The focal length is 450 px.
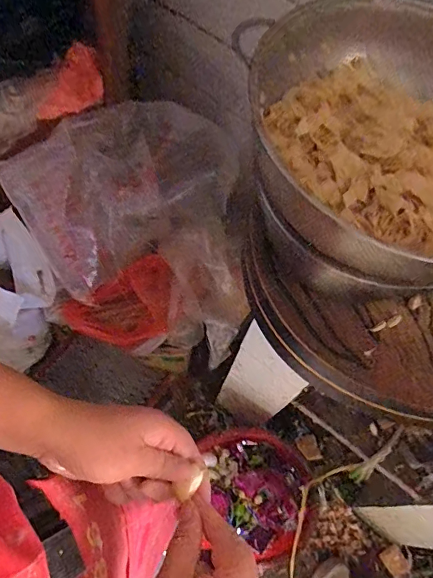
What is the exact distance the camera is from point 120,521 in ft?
1.16

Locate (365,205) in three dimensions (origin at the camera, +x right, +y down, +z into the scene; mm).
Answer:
(132, -68, 454)

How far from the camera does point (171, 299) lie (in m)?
1.17

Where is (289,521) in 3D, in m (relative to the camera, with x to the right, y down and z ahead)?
(0.177, 0.564, 1.011)

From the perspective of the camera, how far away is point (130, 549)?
0.36 m

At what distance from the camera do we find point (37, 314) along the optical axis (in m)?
1.13

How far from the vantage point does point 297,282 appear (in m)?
0.59

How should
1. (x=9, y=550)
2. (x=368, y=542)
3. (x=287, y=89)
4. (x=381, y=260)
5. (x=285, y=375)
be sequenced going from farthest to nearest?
1. (x=368, y=542)
2. (x=285, y=375)
3. (x=287, y=89)
4. (x=381, y=260)
5. (x=9, y=550)

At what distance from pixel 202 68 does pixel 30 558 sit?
1.29 m

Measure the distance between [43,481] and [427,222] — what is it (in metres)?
0.39

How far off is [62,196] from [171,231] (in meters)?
0.29

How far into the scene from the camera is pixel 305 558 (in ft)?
3.98

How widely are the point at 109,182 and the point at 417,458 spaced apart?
0.97 m

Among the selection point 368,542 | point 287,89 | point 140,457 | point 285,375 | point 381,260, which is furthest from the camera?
point 368,542

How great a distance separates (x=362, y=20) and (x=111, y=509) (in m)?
0.54

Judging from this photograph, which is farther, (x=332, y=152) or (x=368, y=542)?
(x=368, y=542)

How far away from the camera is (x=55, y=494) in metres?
0.29

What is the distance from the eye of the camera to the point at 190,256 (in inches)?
45.95

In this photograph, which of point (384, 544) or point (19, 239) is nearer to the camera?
point (19, 239)

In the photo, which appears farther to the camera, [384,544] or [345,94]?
[384,544]

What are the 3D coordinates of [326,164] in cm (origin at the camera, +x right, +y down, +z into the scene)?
(10.1, -11.0, 48.0)

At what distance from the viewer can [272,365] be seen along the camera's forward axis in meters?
0.96

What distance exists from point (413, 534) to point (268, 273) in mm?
932
